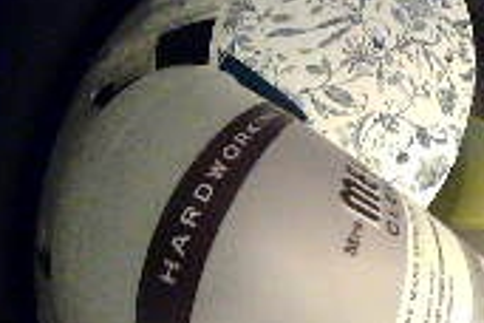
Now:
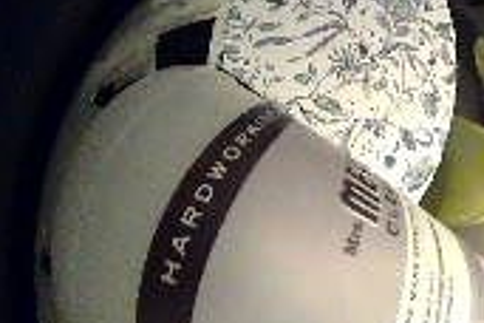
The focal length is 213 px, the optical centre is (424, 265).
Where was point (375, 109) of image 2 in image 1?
[388, 103]
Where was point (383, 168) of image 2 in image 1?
[395, 165]
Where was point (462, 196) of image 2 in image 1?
[477, 199]
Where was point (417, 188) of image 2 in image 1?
[431, 187]
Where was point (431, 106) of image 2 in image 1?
[448, 102]
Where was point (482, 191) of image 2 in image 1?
out of view
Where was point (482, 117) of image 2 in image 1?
out of view
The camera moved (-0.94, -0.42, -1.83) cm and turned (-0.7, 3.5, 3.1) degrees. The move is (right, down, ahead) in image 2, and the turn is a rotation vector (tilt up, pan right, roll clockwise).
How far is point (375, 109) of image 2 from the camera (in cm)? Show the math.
Same point in image 1: (388, 103)
Lens distortion: too large to triangulate
Depth ≈ 35.6 cm
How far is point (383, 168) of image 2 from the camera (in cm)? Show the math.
Same point in image 1: (395, 165)
Lens distortion: too large to triangulate
Depth ≈ 43.2 cm
